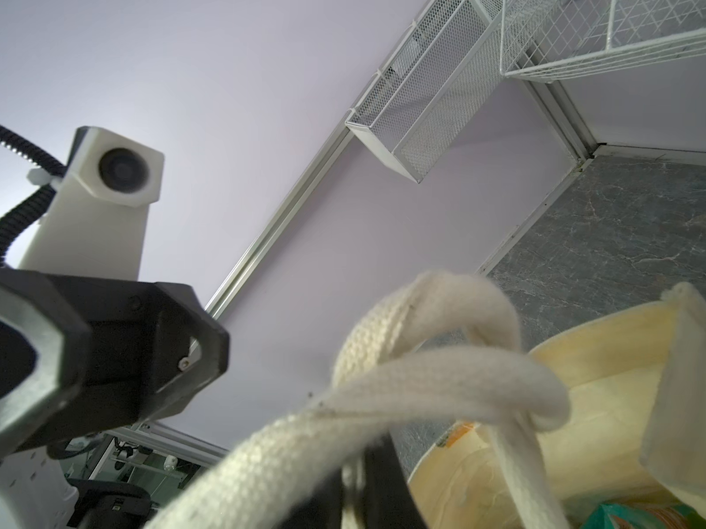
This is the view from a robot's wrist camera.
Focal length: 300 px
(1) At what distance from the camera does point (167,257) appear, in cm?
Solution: 55.2 cm
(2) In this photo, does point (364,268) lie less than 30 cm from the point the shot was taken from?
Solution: nope
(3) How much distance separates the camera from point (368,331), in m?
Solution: 0.073 m
